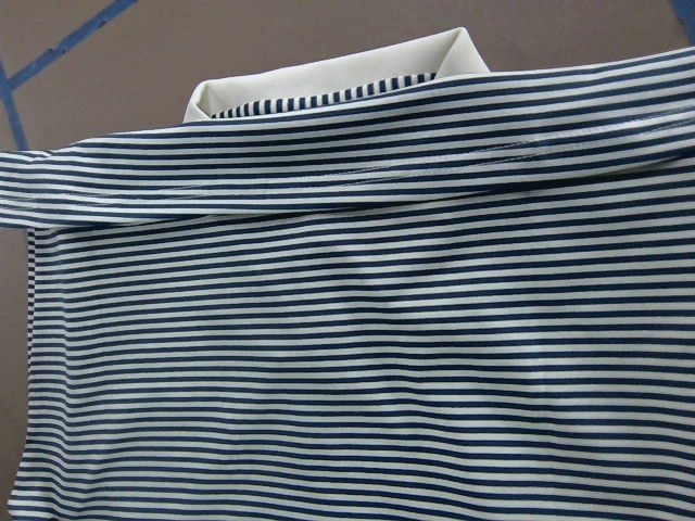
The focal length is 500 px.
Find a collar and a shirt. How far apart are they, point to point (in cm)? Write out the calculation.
Collar: pixel (326, 77), depth: about 28.0 cm
Shirt: pixel (349, 326), depth: about 27.0 cm
Difference across the image: about 13.8 cm
Depth difference = 28.0 - 27.0 = 1.0 cm
Distance = sqrt(difference across the image^2 + depth difference^2) = sqrt(13.8^2 + 1.0^2) = 13.8 cm
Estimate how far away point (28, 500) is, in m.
0.331
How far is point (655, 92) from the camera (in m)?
0.226
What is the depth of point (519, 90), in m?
0.240
